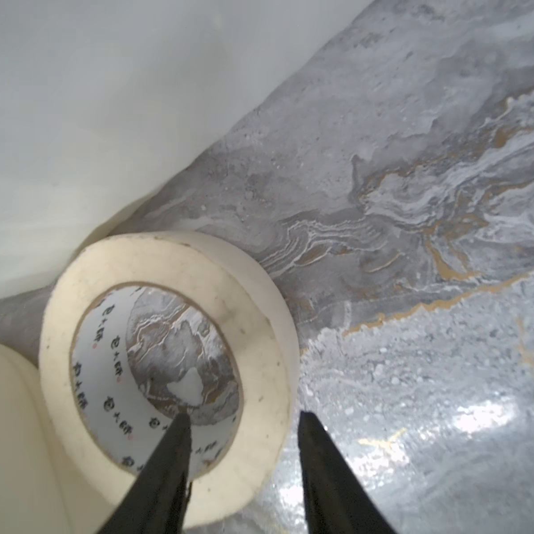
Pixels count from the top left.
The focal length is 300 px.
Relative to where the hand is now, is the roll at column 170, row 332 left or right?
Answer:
Left
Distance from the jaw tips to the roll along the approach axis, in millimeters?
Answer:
Around 60 mm
